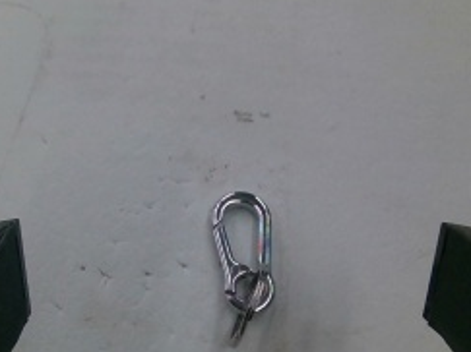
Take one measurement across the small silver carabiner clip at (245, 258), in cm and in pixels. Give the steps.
Actual span ≈ 5.1 cm
Edge pixels: (238, 191), (252, 316)
Apparent span = sqrt((252 - 238)^2 + (316 - 191)^2) = 126 px
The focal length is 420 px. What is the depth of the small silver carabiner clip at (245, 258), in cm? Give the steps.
Distance = focal length * actual span / apparent span = 420 * 5.1 / 126 = 17.0 cm
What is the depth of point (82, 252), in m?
0.17
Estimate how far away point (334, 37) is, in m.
0.21
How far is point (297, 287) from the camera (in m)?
0.16
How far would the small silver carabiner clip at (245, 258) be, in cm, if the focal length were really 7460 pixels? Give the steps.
Distance = focal length * actual span / apparent span = 7460 * 5.1 / 126 = 302.0 cm
